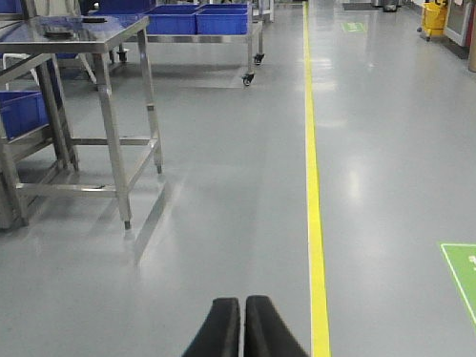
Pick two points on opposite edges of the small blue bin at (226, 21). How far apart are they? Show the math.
True size: about 42.2 cm
Endpoints: (196, 22), (247, 21)
Size in pixels = sqrt((247 - 196)^2 + (22 - 21)^2) = 51 px
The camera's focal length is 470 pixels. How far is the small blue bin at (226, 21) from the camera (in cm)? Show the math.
Distance from the camera = focal length * true size / size in pixels = 470 * 42.2 / 51 = 388.9 cm
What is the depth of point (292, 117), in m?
3.239
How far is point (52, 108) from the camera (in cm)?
236.9
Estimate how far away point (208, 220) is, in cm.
207.7
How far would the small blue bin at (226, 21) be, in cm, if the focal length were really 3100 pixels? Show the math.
Distance from the camera = focal length * true size / size in pixels = 3100 * 42.2 / 51 = 2565.1 cm
